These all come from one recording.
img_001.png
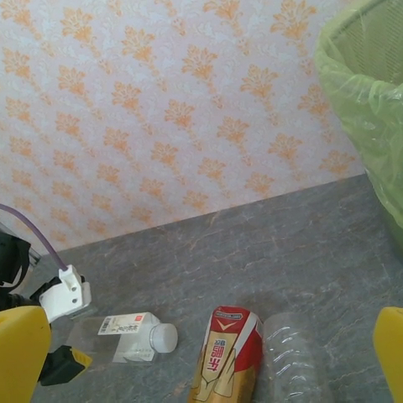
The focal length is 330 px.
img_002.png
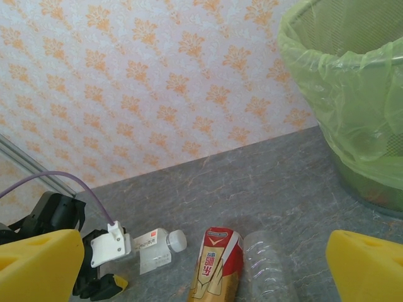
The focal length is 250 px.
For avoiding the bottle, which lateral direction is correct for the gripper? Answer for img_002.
left

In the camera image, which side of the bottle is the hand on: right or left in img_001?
left

